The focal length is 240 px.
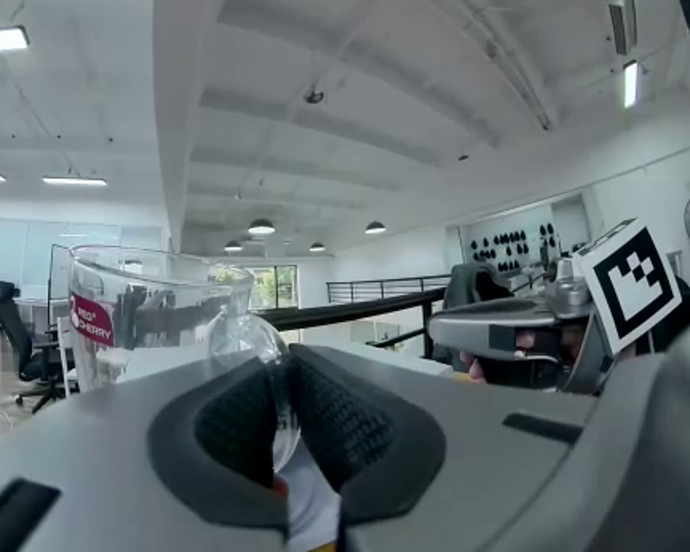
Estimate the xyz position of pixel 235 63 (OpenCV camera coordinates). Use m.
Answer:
(-1.285, -2.718, 2.113)

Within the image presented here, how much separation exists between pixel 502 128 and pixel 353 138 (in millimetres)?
3404

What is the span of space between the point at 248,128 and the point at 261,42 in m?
1.801

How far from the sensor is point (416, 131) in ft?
14.992

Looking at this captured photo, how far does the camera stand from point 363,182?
6592mm

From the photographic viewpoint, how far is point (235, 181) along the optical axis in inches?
204.17

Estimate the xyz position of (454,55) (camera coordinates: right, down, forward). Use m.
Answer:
(1.700, -2.861, 2.444)

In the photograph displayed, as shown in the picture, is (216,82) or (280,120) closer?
(216,82)

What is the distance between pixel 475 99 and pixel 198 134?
508.8 cm

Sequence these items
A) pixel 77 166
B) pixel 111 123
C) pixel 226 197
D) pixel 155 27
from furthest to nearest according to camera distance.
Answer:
pixel 226 197 → pixel 77 166 → pixel 111 123 → pixel 155 27

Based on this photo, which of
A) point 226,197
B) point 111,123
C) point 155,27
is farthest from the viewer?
point 226,197

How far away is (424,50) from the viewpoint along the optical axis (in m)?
2.358

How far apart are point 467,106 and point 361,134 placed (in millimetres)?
2086

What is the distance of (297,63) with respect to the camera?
2.370 metres

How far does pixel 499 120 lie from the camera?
4.142 meters

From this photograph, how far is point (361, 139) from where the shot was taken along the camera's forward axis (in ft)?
14.505

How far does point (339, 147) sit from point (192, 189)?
388.1 cm

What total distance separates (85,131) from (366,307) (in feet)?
17.438

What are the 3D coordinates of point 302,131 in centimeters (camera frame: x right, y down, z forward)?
(-70.9, -270.8, 396.8)

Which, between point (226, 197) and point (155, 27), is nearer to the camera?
point (155, 27)

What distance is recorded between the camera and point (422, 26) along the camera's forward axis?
195.4 cm

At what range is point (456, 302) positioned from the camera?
160.7 centimetres

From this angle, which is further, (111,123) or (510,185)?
(510,185)
